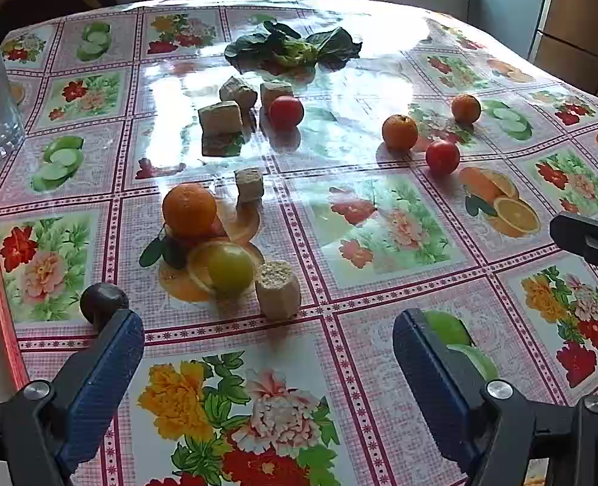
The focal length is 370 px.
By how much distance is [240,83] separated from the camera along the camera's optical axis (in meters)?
0.320

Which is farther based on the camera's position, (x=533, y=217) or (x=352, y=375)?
(x=533, y=217)

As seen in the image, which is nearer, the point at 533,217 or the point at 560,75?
the point at 533,217

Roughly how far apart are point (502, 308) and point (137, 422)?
226mm

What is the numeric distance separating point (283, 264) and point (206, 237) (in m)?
0.069

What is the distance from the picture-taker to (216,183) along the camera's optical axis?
0.897 ft

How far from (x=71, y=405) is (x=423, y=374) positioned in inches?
3.46

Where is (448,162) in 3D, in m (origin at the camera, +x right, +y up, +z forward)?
(0.130, 0.067, 0.297)

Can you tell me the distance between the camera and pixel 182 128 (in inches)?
12.64

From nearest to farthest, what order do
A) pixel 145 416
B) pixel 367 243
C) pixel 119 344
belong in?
pixel 119 344 → pixel 145 416 → pixel 367 243

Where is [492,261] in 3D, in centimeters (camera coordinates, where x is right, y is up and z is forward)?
(14.2, -1.5, 24.7)

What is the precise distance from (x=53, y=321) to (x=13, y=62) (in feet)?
1.277

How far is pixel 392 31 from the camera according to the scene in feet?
1.678

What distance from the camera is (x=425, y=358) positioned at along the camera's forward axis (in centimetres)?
9.3

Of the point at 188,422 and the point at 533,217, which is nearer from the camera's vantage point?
the point at 188,422

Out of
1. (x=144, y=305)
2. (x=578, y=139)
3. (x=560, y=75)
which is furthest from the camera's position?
(x=560, y=75)

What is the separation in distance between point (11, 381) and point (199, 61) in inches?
15.77

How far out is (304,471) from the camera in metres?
0.149

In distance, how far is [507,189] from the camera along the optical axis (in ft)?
1.008

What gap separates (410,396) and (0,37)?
2021mm

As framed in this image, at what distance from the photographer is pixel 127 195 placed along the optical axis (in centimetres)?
25.6

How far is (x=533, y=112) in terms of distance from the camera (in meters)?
0.391

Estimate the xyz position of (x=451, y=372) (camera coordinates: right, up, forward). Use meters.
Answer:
(0.038, -0.033, 0.084)
